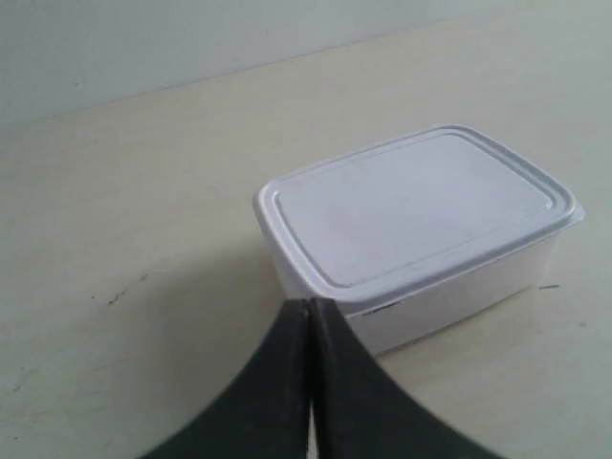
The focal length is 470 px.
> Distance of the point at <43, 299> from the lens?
about 36.0 centimeters
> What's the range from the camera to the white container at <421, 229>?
about 28.9 centimeters
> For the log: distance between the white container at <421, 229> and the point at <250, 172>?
about 22.2 centimeters
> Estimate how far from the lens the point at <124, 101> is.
about 62.1 centimeters
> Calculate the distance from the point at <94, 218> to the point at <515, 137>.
about 41.0 centimeters
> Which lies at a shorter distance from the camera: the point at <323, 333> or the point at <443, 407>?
the point at <323, 333>
